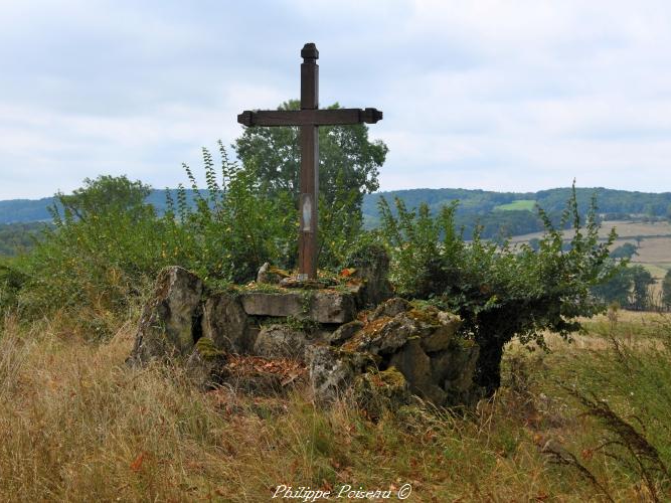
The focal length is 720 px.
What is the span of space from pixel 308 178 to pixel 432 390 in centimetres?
291

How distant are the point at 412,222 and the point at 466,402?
10.1 ft

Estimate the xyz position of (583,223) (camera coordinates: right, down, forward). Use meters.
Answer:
(3.25, -0.36, 9.42)

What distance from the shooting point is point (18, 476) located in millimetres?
4895

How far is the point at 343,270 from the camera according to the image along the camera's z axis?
8.63 m

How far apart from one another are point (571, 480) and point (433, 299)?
13.3 feet

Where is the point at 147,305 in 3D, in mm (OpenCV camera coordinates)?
(-1933, 553, 7440)

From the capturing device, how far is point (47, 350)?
7.88 m

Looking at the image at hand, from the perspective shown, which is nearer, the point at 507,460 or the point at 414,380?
the point at 507,460

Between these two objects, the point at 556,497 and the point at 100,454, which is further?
the point at 100,454

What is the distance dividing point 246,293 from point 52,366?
6.64 feet

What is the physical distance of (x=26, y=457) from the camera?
501 centimetres

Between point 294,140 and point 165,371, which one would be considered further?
point 294,140

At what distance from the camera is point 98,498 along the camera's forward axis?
181 inches

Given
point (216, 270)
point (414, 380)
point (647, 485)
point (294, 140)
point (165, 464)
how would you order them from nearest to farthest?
point (647, 485) < point (165, 464) < point (414, 380) < point (216, 270) < point (294, 140)

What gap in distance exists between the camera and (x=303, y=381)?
21.8 feet

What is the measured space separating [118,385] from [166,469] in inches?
62.3

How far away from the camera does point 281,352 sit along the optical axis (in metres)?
7.42

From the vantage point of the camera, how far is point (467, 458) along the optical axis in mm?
4941

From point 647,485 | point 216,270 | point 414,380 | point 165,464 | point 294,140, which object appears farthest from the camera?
point 294,140

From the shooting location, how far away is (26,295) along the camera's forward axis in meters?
12.0

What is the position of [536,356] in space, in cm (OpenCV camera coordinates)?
(310, 162, 1108)

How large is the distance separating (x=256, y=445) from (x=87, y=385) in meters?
1.75
